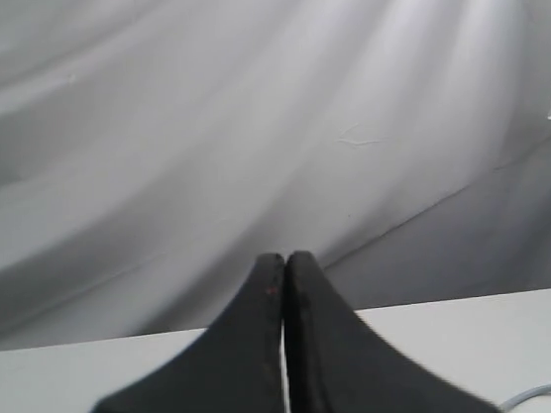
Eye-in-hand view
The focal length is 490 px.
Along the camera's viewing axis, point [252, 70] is 914 mm out.
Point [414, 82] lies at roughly 944 mm from the camera.
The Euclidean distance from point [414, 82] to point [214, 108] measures 394 mm.
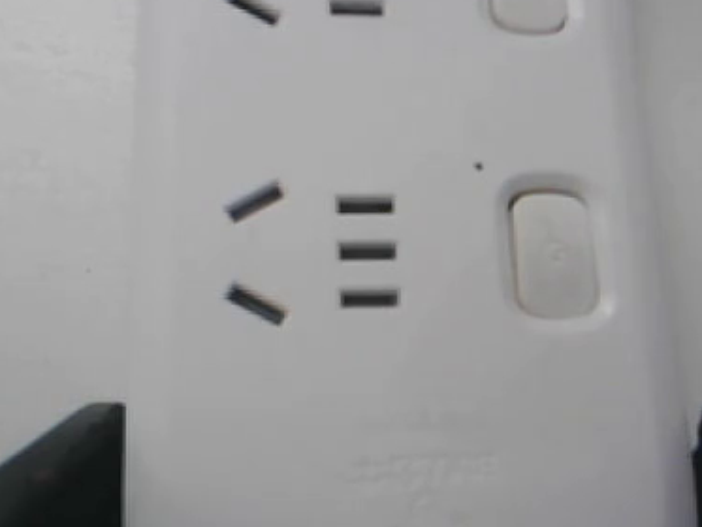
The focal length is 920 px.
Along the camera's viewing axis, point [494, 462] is 113 mm out.
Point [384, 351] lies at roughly 117 mm from the camera.
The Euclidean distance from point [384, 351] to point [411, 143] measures 29 mm.
